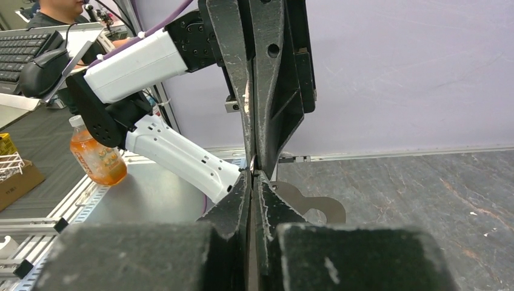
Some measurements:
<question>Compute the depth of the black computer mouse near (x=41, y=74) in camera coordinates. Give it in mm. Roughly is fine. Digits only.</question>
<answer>417</answer>
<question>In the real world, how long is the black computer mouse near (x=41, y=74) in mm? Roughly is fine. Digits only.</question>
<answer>99</answer>
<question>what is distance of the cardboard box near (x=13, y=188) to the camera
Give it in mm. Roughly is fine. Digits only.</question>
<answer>2017</answer>
